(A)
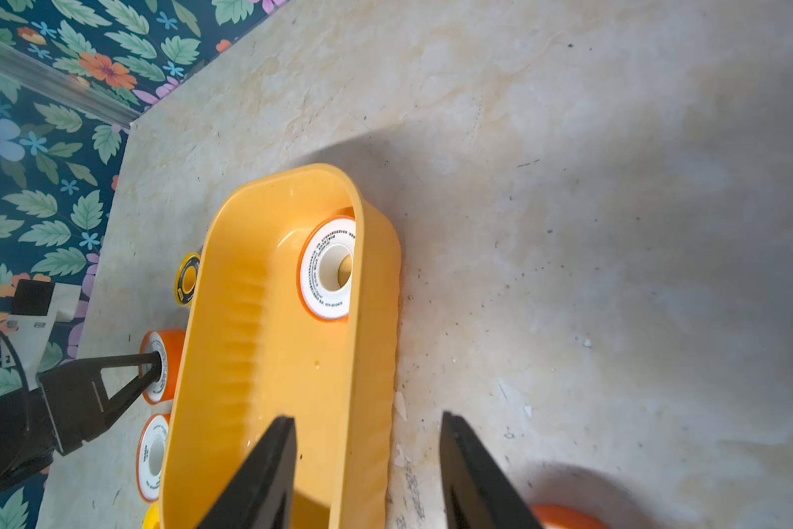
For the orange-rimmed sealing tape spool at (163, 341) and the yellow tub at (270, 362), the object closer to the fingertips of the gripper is the yellow tub.
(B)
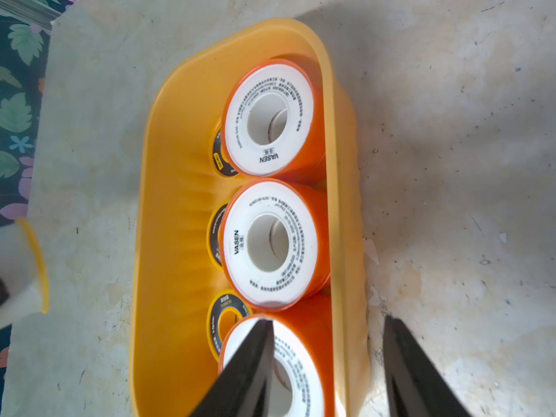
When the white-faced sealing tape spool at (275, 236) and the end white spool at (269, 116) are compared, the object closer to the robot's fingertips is the white-faced sealing tape spool.
